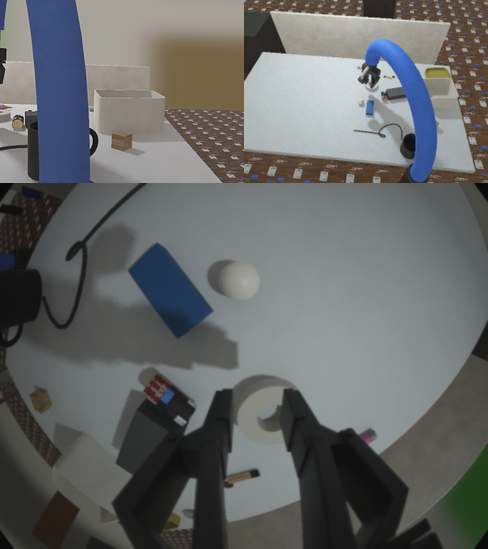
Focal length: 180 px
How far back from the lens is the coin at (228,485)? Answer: around 226 millimeters
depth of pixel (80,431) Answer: around 203 millimeters
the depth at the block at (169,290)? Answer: around 125 millimeters
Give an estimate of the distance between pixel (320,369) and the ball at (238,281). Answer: around 113 millimeters
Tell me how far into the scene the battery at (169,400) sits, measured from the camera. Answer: around 153 millimeters
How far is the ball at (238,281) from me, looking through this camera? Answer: around 115 millimeters
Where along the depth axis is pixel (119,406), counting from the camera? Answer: around 184 millimeters
